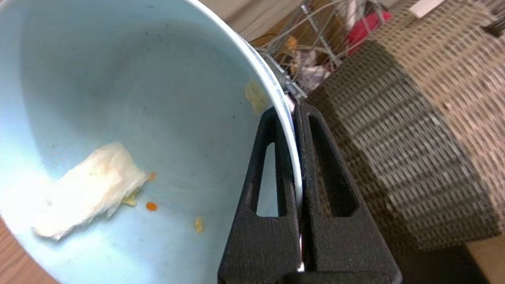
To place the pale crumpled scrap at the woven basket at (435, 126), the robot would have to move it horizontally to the right in the image.
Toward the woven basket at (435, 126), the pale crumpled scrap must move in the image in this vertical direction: up.
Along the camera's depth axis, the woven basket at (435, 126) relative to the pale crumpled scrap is farther.
